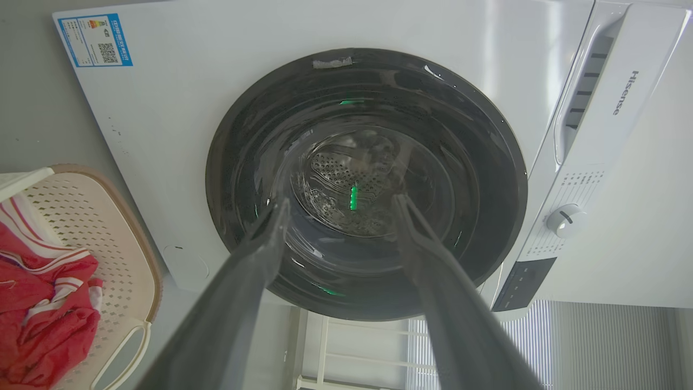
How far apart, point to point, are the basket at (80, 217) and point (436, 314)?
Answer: approx. 20.5 in
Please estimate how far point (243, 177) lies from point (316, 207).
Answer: approx. 6.1 in
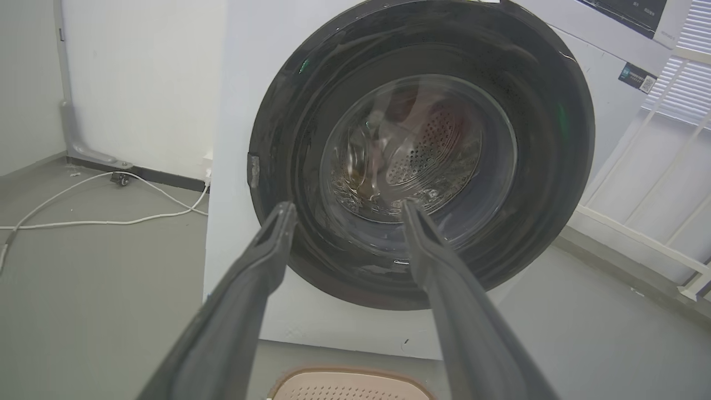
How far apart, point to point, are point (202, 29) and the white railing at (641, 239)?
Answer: approx. 82.4 in
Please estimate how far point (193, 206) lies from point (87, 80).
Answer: approx. 21.4 in
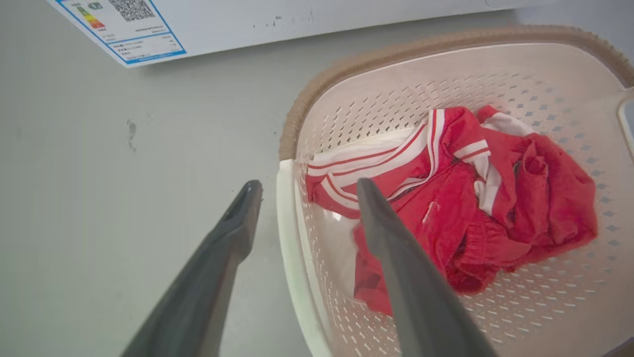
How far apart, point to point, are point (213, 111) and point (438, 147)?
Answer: approx. 11.4 in
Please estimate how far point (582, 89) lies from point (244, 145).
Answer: approx. 14.7 in
